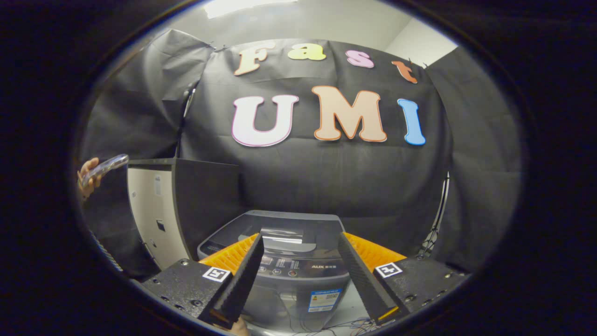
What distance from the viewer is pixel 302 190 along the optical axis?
54.5 centimetres

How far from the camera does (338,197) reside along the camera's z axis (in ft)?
1.791

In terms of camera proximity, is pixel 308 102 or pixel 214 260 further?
pixel 308 102

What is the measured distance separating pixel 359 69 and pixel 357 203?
0.751m

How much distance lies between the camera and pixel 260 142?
54.4 centimetres

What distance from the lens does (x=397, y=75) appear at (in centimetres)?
56.2

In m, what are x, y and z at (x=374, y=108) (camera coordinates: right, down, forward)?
(0.316, -0.327, 0.554)

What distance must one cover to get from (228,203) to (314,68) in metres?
0.751

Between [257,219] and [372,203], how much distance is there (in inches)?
16.97

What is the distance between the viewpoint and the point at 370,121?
0.553m

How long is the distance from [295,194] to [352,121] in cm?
39.3

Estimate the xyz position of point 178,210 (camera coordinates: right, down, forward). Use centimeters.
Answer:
(-24.9, 8.4, 22.6)

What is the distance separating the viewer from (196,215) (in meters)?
0.279

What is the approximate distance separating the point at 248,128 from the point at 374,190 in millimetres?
564

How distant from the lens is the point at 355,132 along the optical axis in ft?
1.810

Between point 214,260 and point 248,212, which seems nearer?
point 214,260

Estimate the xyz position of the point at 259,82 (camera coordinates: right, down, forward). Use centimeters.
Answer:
(-19.0, -47.3, 55.6)

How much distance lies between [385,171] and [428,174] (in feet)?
0.896

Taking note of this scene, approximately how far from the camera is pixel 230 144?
543 mm

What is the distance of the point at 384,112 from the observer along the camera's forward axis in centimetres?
55.4

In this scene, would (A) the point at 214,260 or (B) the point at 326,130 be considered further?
(B) the point at 326,130
